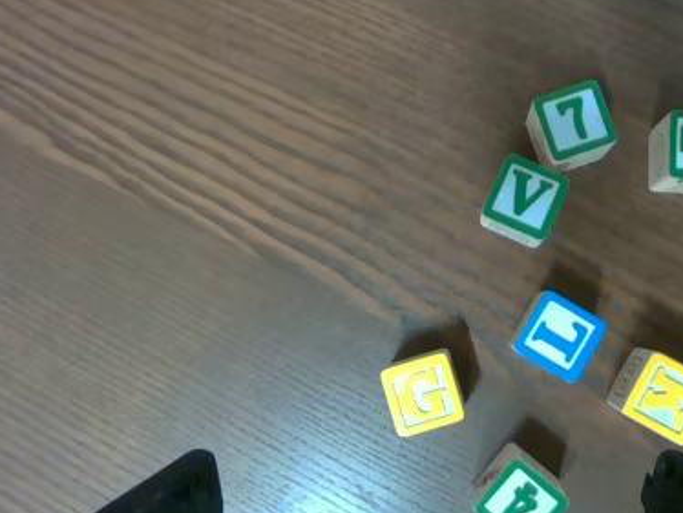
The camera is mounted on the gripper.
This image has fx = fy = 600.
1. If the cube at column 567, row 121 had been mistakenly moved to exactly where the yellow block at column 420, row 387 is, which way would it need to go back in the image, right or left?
Right
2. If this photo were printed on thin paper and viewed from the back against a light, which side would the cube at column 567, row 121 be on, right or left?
Left
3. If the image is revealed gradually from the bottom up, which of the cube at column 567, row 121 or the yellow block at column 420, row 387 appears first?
The yellow block
